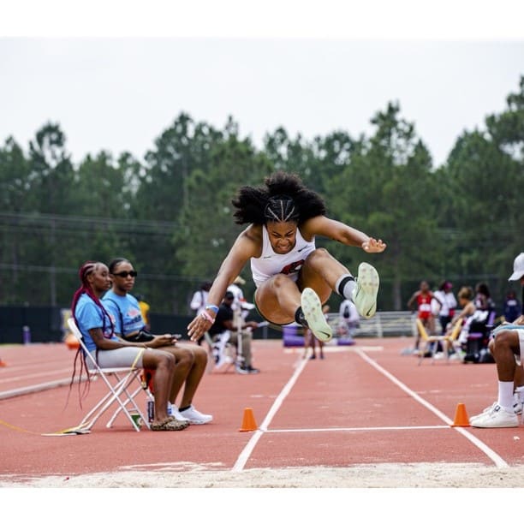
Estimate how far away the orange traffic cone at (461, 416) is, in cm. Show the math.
Endpoints: (460, 402), (460, 427)
Physical size: about 19.9 cm
Size in pixels = 427 - 402 = 25 px
Focal length: about 1090 px
Distance = focal length * physical size / size in pixels = 1090 * 19.9 / 25 = 867.6 cm
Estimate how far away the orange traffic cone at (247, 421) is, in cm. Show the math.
Endpoints: (251, 408), (245, 432)
Physical size: about 20.7 cm
Size in pixels = sqrt((251 - 245)^2 + (432 - 408)^2) = 25 px
Distance = focal length * physical size / size in pixels = 1090 * 20.7 / 25 = 902.5 cm
